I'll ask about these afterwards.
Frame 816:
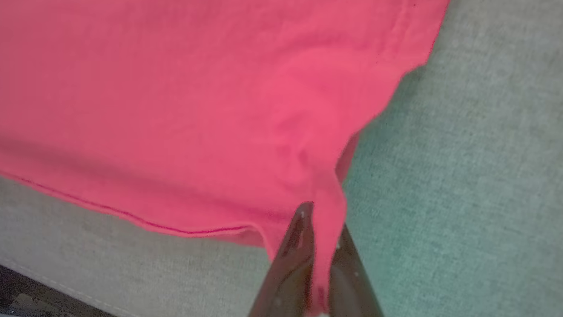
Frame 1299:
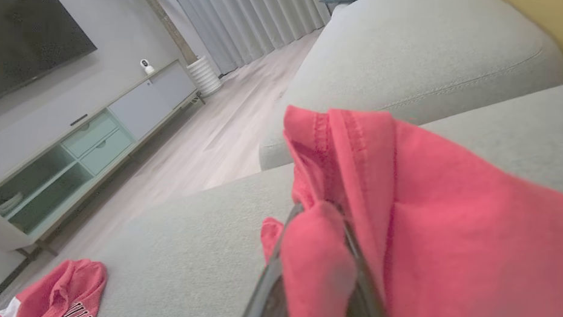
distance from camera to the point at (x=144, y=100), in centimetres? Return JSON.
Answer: {"value_cm": 264.4}
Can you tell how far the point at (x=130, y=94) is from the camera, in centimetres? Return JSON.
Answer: {"value_cm": 254.1}
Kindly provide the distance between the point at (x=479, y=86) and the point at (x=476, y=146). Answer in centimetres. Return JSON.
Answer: {"value_cm": 23.6}
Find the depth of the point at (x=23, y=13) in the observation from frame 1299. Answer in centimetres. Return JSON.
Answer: {"value_cm": 234.0}
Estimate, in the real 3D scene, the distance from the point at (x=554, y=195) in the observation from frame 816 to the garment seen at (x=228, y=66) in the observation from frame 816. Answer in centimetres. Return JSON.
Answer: {"value_cm": 14.8}
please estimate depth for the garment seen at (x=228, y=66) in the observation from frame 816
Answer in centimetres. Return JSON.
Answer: {"value_cm": 13.9}
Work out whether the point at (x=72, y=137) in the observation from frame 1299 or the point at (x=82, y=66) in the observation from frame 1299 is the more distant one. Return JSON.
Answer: {"value": "point at (x=82, y=66) in the observation from frame 1299"}
